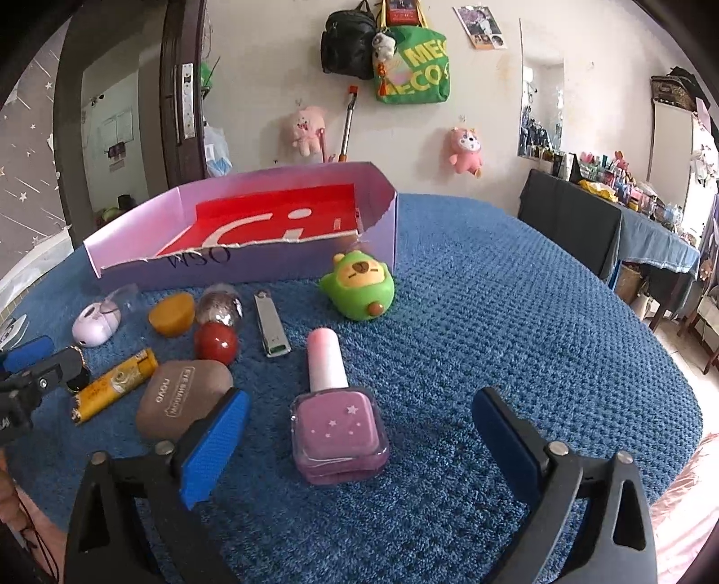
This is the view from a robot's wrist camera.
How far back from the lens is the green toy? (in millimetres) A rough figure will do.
158 millimetres
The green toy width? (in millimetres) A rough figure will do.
41 millimetres
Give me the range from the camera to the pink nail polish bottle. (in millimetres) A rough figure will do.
89 millimetres
